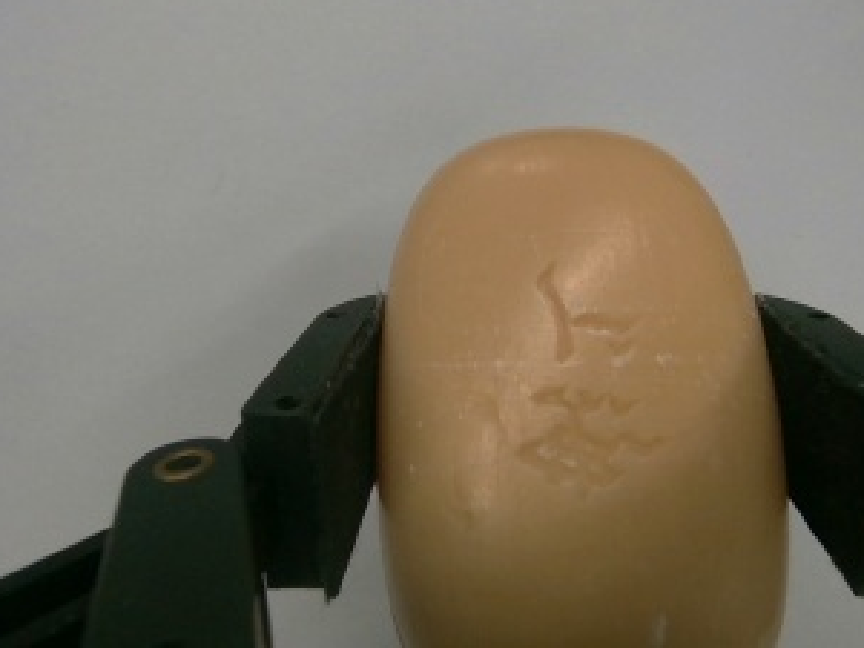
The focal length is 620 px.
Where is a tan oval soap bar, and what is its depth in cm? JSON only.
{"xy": [584, 474], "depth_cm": 7.3}
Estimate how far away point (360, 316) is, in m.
0.091
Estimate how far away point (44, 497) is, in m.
0.145
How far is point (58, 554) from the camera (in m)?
0.063
